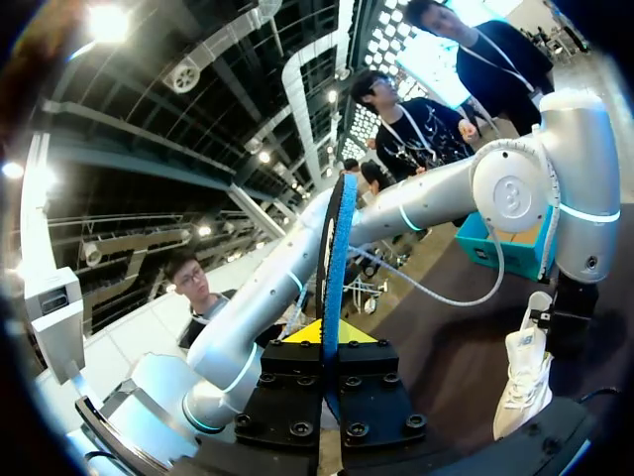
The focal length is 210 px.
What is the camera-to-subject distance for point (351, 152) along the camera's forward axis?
7.042 m

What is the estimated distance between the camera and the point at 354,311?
3074 millimetres

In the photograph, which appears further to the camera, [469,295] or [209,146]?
[209,146]

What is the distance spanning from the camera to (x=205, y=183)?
475.1 centimetres

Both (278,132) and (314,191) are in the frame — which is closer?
(278,132)

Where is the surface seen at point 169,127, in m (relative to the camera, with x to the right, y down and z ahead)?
(-3.343, -2.416, 2.849)

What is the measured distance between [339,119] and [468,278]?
7662 millimetres

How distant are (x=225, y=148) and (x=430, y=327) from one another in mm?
6144

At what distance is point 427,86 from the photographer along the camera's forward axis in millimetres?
1222

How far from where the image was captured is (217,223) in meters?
6.104

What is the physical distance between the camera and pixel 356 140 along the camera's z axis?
6811mm

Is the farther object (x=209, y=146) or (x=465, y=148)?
(x=209, y=146)

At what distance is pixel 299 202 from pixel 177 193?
438.9cm

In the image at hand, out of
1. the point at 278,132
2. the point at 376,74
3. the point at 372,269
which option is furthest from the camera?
the point at 278,132

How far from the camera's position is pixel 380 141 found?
1020 millimetres

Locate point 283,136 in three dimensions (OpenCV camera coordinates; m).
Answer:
(-1.481, -3.383, 5.850)

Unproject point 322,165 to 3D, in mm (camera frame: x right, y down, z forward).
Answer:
(-307, -2878, 7271)

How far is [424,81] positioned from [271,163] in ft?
21.110

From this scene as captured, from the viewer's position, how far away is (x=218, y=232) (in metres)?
6.330

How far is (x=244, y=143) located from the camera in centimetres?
507.3

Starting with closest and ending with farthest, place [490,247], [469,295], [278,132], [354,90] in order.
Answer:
[490,247] < [469,295] < [354,90] < [278,132]

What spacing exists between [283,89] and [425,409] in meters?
5.714

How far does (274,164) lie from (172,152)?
3.900m
